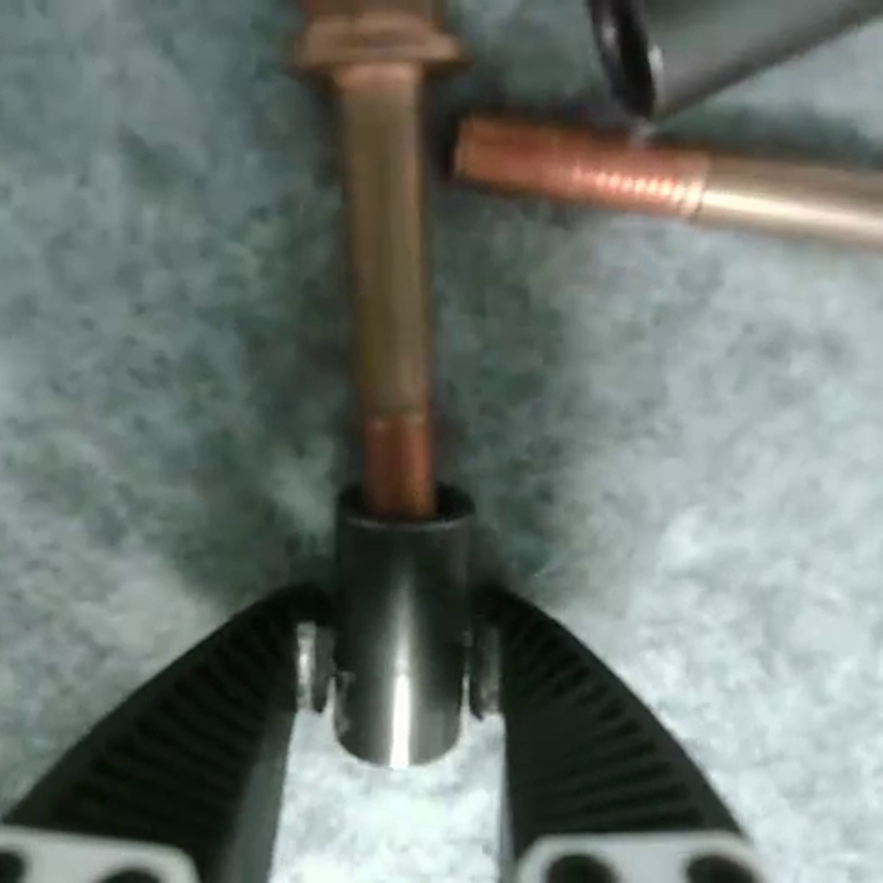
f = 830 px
(1) Not the pixel distance, the real one: how far is the spare sleeve near (718, 37) from the black sleeve near (403, 554)?
1: 2.7 inches 2: 4.1 inches
Solution: 1
(2) The black sleeve near (403, 554) width (inches)?
Solution: 0.7 inches
(3) Say the depth of the black sleeve near (403, 554).
1: 18.4 inches 2: 8.6 inches 3: 4.0 inches 4: 39.2 inches
Solution: 3
